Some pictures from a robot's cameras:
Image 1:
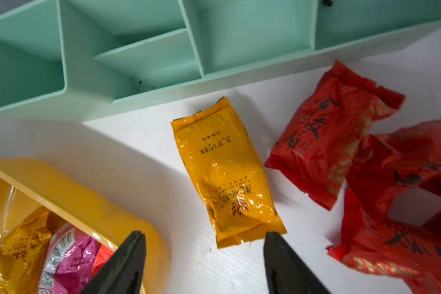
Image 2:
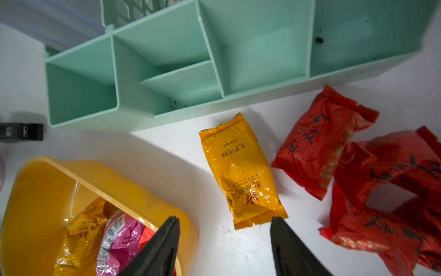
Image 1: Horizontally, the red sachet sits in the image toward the right.
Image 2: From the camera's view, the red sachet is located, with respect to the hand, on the right.
